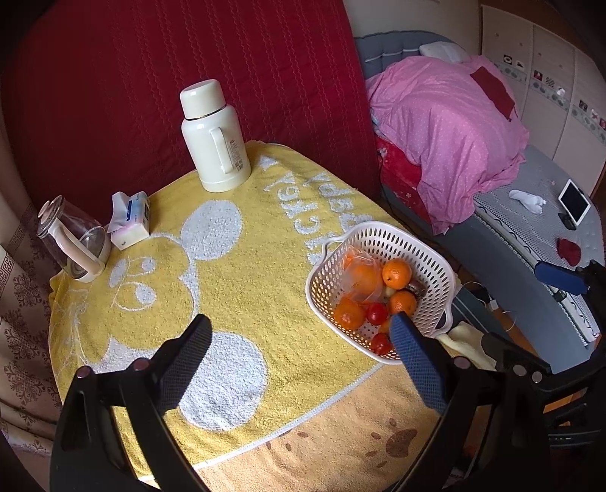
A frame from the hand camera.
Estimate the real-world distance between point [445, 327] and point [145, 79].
About 1133 millimeters.
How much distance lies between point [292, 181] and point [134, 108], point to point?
The distance is about 761 millimeters.
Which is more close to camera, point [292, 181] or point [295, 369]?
Point [295, 369].
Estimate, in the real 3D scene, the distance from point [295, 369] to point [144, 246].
~398 millimeters
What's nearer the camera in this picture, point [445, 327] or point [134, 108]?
Point [445, 327], by the look of it.
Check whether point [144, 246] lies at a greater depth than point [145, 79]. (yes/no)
no
